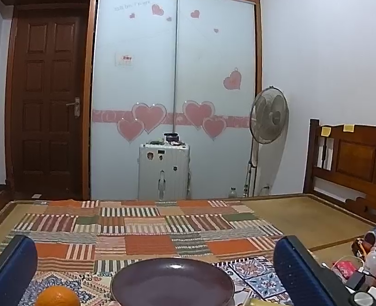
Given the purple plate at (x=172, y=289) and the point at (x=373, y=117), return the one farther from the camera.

the point at (x=373, y=117)

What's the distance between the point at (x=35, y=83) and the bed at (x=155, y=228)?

approximately 2.21 m

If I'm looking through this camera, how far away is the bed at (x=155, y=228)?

approximately 1.18 m

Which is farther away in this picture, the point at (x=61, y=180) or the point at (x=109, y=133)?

the point at (x=61, y=180)

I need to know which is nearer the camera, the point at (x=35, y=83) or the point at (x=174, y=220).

the point at (x=174, y=220)

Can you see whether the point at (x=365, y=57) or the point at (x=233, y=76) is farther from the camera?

the point at (x=233, y=76)

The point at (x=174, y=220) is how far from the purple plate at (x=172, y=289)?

approximately 0.86 m

